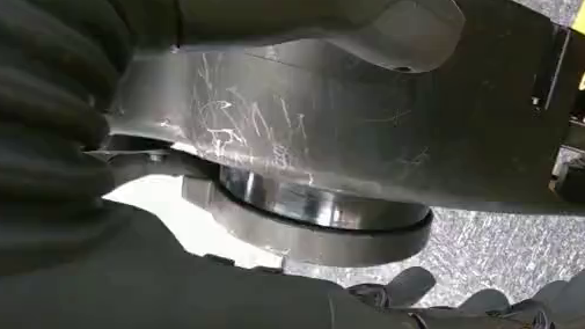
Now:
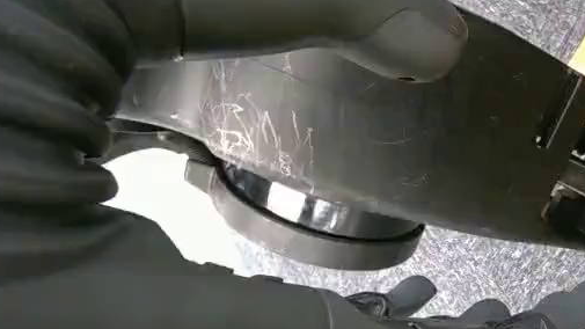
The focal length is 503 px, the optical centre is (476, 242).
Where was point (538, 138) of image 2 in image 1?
[535, 99]
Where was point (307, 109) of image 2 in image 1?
[296, 95]
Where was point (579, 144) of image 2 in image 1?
[578, 107]
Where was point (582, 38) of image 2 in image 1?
hidden
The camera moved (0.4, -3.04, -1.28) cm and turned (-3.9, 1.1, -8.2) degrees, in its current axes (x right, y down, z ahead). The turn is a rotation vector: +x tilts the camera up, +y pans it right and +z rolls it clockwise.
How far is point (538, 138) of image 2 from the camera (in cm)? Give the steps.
Same point in image 1: (535, 99)
Lens distortion: small
Corrected for the turn = (535, 99) rotated by (3.9, -1.1, 8.2) degrees = (549, 71)
Shift in y = 71 - 138 = -67 px
Pixels from centre = 71 - 242 = -171 px
Depth = (focal length * move down - pixels from centre * move ahead) / shift = (503 * (-3.04) - (-171) * (-1.28)) / (-67) = (-1529.12 - 218.88) / (-67) = -1748 / (-67) = 26.1 cm
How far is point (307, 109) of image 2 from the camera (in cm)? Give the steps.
Same point in image 1: (296, 95)
Lens distortion: small
Corrected for the turn = (296, 95) rotated by (3.9, -1.1, 8.2) degrees = (307, 30)
Shift in y = 30 - 109 = -79 px
Pixels from centre = 30 - 242 = -212 px
Depth = (focal length * move down - pixels from centre * move ahead) / shift = (503 * (-3.04) - (-212) * (-1.28)) / (-79) = (-1529.12 - 271.36) / (-79) = -1800.48 / (-79) = 22.8 cm
